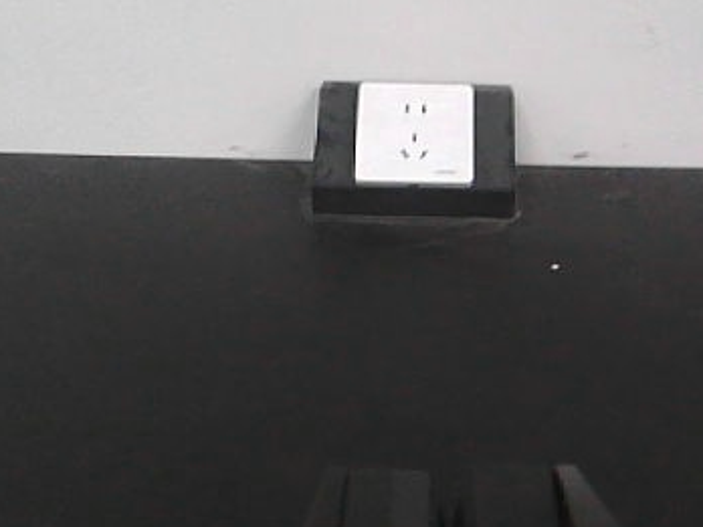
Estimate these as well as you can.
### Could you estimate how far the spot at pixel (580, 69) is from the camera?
74.5 centimeters.

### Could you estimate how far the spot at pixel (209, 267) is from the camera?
67.6 centimeters.

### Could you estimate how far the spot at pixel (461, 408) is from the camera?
54.5 centimeters.

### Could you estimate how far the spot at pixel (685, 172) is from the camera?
76.9 centimeters.

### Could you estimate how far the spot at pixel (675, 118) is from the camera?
75.8 centimeters.

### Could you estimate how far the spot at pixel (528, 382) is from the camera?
56.1 centimeters.

